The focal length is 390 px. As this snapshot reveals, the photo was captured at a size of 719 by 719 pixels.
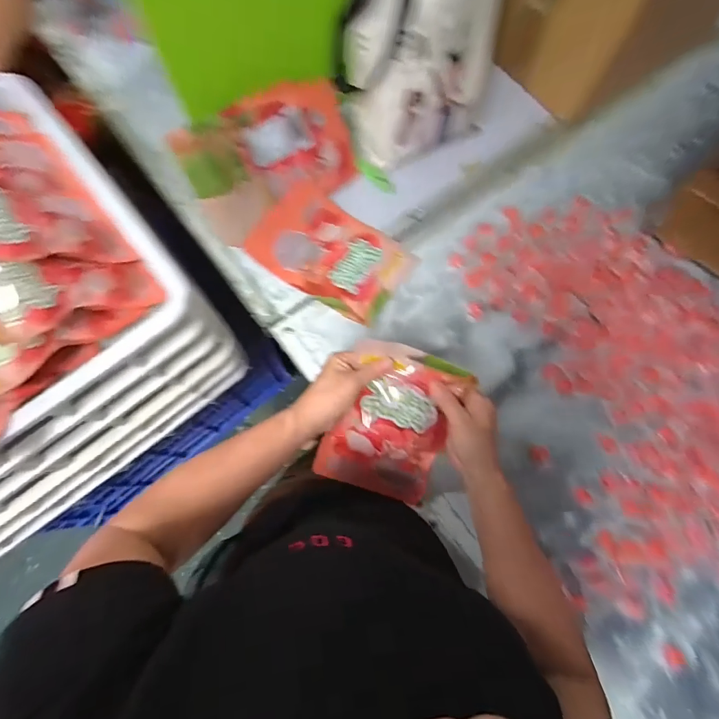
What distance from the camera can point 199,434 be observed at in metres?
1.084

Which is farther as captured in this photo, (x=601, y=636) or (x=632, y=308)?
(x=632, y=308)

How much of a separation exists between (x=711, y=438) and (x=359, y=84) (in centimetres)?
72.9

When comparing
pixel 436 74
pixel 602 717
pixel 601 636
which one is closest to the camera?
pixel 602 717

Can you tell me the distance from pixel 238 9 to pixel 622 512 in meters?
0.870

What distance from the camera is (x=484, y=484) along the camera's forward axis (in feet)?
1.457

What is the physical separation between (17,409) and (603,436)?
0.765 metres

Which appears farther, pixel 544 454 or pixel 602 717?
pixel 544 454

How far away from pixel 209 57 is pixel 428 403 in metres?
0.566

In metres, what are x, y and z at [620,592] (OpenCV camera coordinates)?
(0.339, 0.303, 0.503)

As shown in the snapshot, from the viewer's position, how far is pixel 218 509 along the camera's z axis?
39.0 cm

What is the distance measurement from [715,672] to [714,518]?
18.5 cm

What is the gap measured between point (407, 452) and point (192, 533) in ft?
0.869

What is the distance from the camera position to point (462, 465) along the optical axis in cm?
46.1

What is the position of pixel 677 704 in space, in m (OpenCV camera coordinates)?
(0.383, 0.417, 0.467)

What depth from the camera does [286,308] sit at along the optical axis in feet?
2.063

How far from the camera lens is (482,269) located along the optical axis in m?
0.664

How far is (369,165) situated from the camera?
2.356 feet

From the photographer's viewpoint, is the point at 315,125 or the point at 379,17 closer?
the point at 379,17

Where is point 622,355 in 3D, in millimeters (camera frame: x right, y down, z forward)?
(405, -7, 597)

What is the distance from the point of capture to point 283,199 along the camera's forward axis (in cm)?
63.2

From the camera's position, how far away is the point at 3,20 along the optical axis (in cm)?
59.6

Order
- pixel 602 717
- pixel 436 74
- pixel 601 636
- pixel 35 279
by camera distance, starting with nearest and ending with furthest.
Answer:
pixel 602 717, pixel 35 279, pixel 601 636, pixel 436 74
